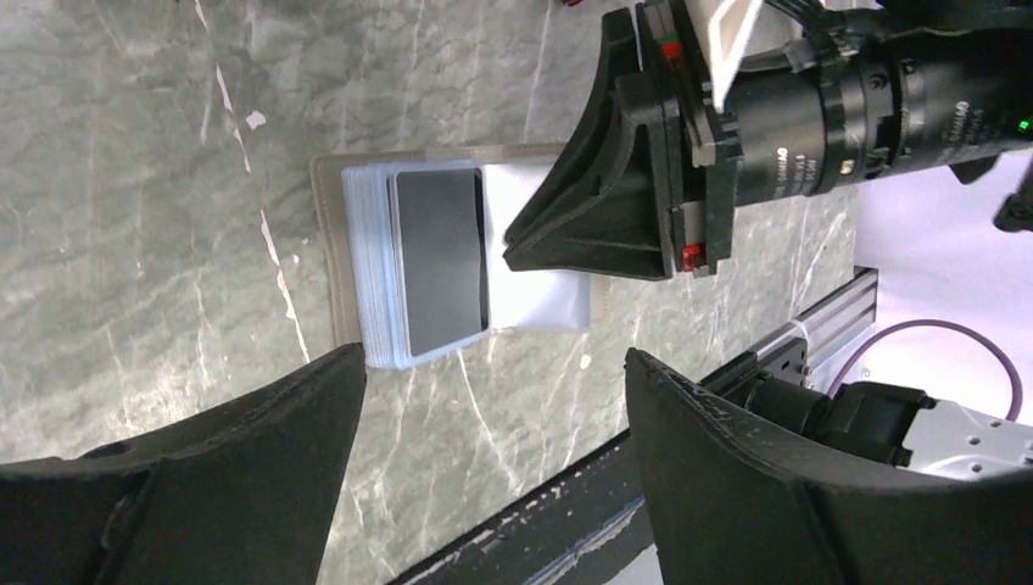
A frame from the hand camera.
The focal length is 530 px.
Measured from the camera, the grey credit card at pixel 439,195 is 247 millimeters away.
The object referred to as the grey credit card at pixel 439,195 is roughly 84 millimeters long.
